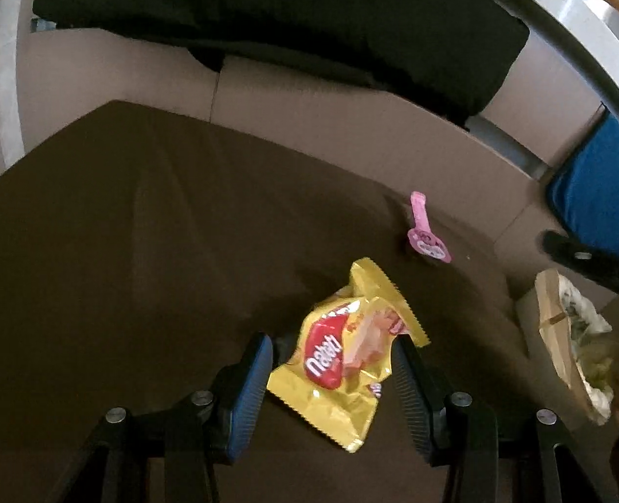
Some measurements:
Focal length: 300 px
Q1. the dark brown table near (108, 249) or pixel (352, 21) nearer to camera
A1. dark brown table near (108, 249)

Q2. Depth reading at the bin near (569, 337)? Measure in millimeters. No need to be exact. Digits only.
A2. 225

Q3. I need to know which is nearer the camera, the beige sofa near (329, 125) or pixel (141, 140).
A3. pixel (141, 140)

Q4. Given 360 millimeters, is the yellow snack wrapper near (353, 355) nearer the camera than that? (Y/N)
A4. Y

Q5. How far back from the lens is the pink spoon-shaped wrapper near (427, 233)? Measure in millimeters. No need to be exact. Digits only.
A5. 295

